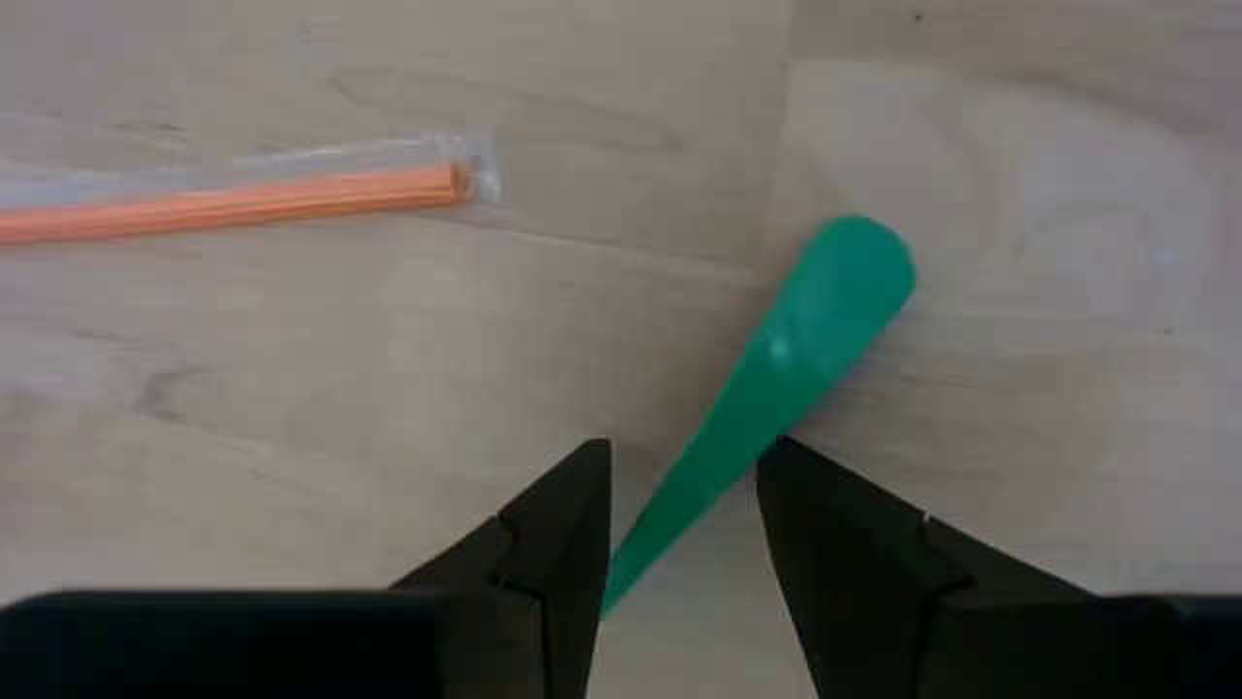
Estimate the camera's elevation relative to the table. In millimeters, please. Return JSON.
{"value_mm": 105}
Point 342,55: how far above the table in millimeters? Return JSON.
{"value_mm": 0}
